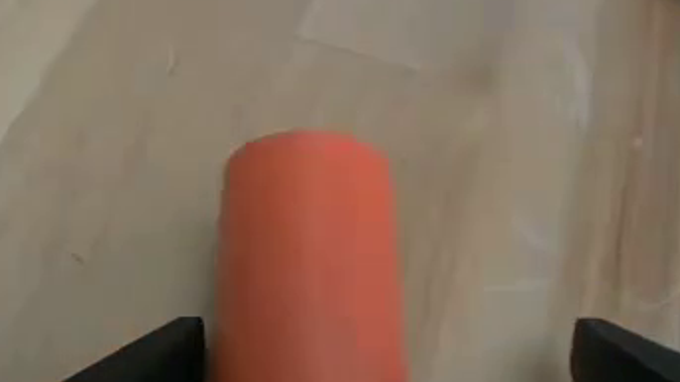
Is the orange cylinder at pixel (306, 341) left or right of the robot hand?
left
